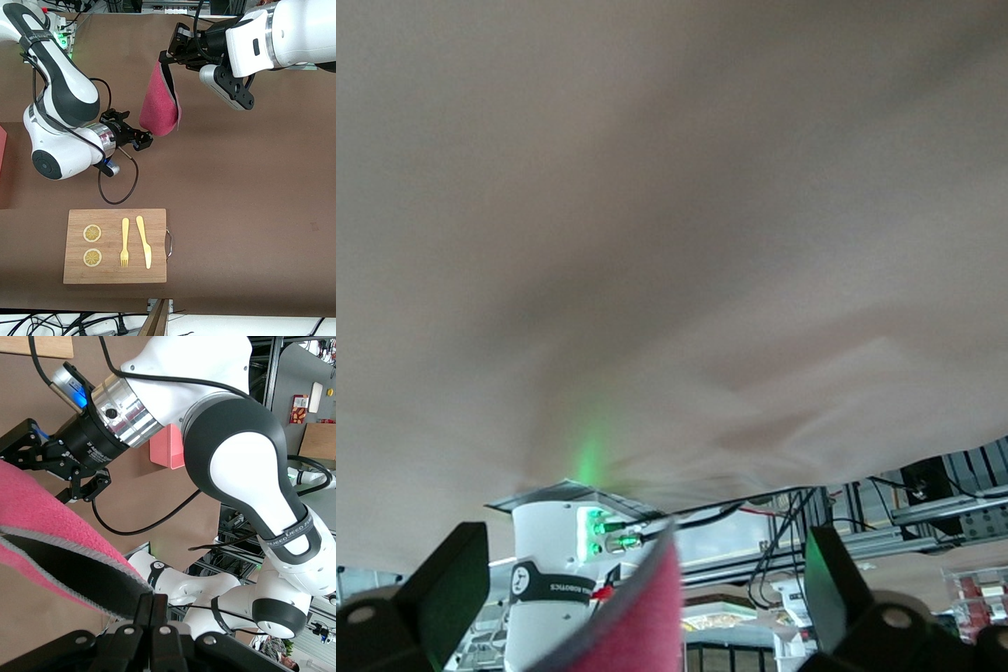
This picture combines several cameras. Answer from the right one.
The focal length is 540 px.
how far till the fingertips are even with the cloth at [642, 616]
Around 29 mm.

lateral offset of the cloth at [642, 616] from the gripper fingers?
5 mm left.

